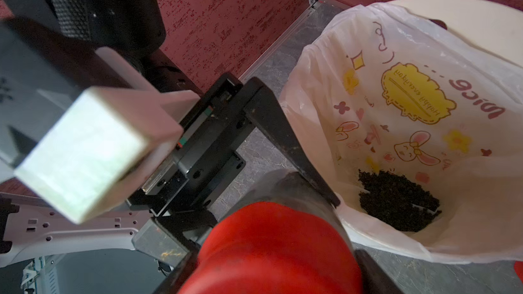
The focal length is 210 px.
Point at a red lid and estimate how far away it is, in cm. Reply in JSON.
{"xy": [275, 281], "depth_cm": 5.8}
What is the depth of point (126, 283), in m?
0.570
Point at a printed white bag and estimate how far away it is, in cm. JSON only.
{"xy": [398, 101], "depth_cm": 32.4}
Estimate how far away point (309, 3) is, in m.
0.770
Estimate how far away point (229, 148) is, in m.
0.153
